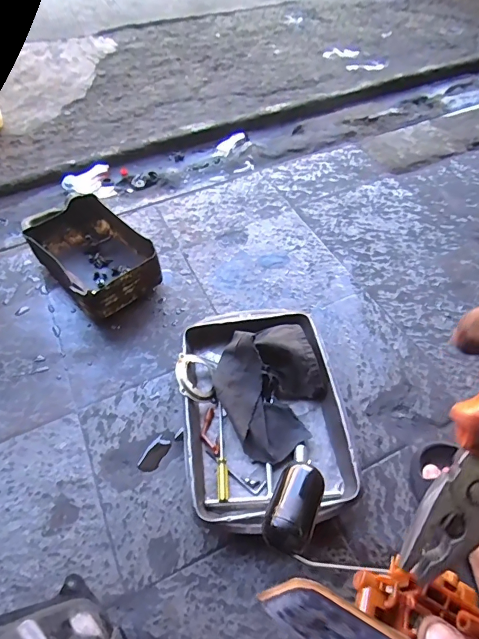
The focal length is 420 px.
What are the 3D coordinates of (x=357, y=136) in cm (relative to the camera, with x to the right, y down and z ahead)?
(34.7, -53.9, 122.4)

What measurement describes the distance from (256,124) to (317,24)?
0.960 metres

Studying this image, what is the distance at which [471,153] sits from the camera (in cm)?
109.3

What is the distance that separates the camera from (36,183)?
3.842ft

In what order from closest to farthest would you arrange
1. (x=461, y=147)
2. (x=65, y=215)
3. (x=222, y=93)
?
(x=65, y=215), (x=461, y=147), (x=222, y=93)

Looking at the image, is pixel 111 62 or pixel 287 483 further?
pixel 111 62

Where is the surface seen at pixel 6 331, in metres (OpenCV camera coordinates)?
(-0.450, 0.023, 0.802)

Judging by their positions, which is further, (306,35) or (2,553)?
(306,35)

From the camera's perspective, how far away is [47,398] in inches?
28.50

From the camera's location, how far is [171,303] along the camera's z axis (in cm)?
84.0

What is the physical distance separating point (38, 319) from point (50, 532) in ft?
1.322

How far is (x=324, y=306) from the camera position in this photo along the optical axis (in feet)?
2.688

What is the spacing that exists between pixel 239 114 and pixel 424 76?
673mm

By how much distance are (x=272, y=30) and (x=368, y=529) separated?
204.4cm

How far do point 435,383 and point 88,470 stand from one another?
1.923 feet

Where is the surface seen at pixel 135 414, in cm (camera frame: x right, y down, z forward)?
(-17.4, 15.9, 69.9)

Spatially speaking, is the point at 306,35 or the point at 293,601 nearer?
the point at 293,601

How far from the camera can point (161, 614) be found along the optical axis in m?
0.534

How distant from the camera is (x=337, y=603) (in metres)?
0.180

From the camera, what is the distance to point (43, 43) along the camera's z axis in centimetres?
176.6

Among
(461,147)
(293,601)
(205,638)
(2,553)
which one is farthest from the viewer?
(461,147)

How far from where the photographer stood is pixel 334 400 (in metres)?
0.659

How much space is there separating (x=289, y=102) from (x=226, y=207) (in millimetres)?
613
